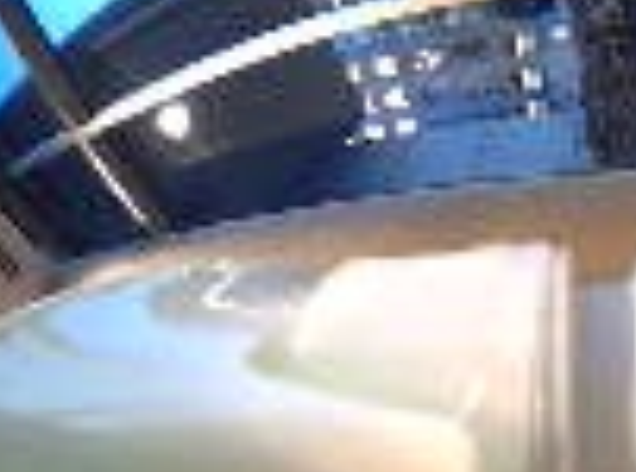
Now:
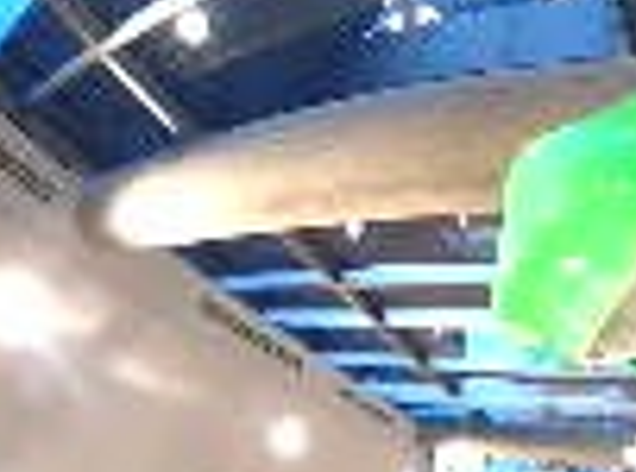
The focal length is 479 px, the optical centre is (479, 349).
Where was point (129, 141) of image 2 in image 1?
[100, 230]
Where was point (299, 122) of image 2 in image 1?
[267, 225]
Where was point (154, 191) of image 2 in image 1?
[118, 279]
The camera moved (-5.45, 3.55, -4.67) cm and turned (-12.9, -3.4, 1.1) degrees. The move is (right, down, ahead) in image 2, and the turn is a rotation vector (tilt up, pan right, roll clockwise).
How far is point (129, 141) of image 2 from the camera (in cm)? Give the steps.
Same point in image 1: (100, 230)
Lens distortion: too large to triangulate
Depth by eye ≈ 255.6 cm
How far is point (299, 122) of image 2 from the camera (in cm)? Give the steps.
Same point in image 1: (267, 225)
Lens distortion: too large to triangulate
Depth by eye ≈ 192.2 cm
